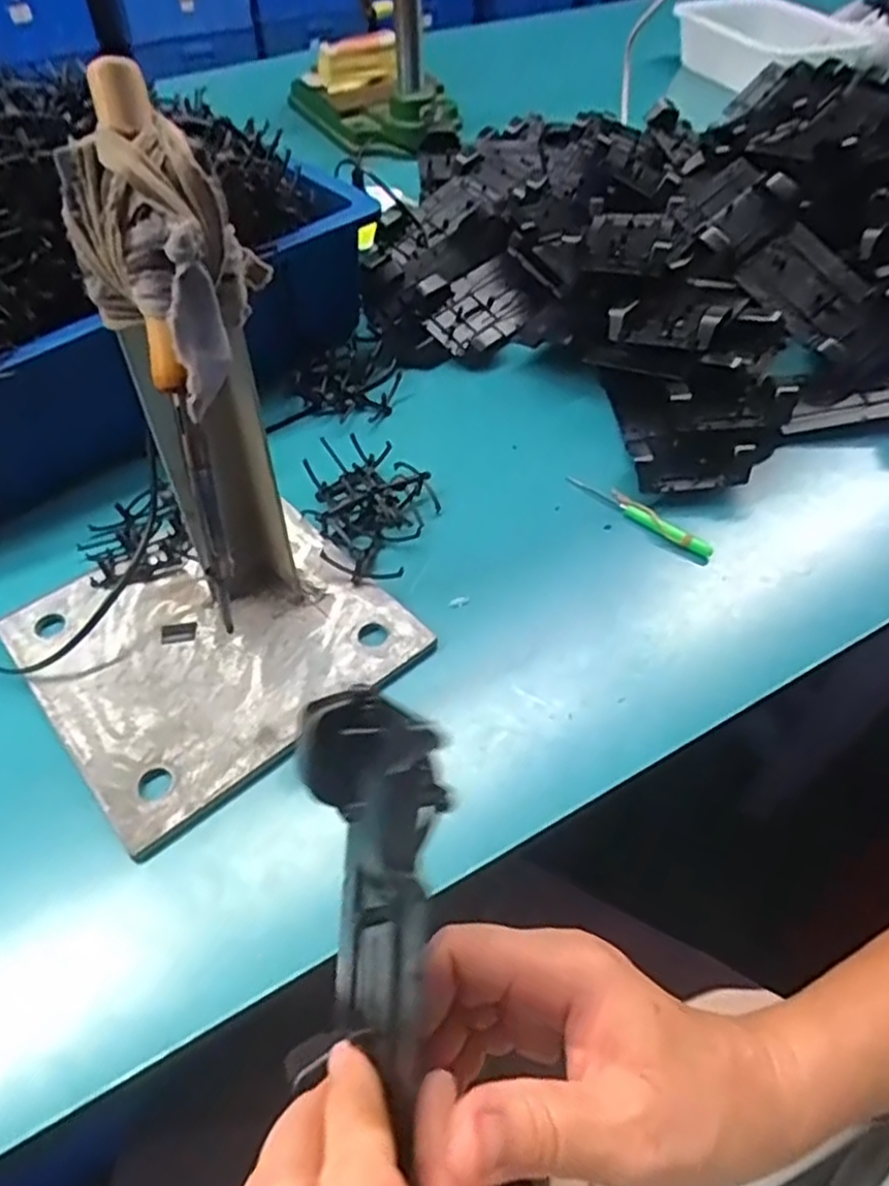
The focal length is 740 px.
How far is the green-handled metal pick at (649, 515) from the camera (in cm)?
50.1
